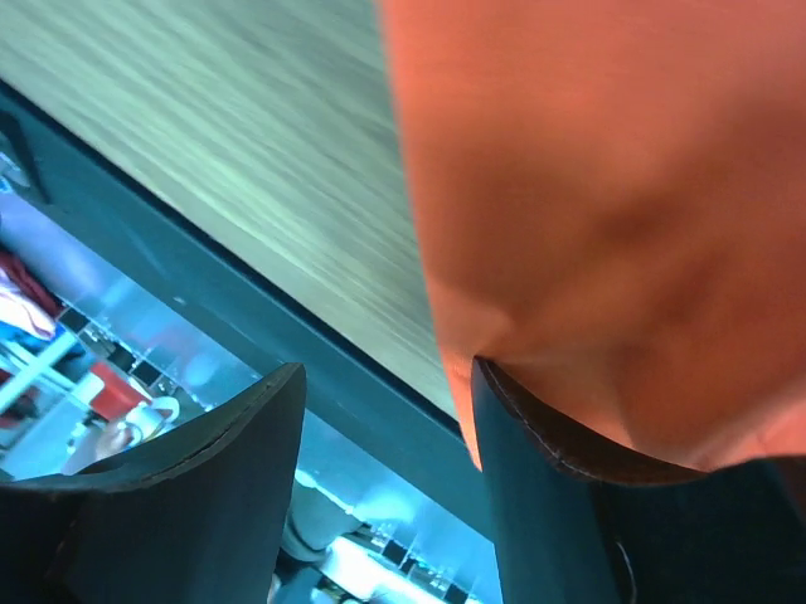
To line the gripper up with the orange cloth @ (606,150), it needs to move 4 centimetres to the right.
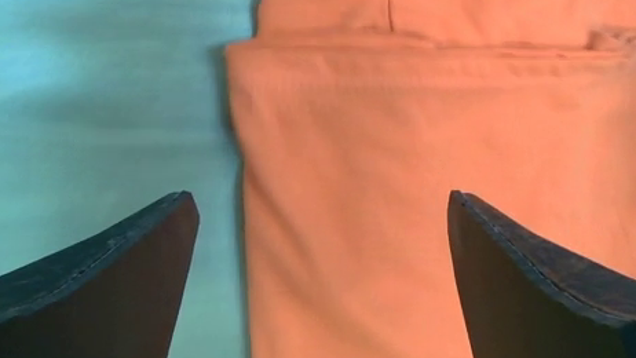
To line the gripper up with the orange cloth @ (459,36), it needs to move 6 centimetres to the right.
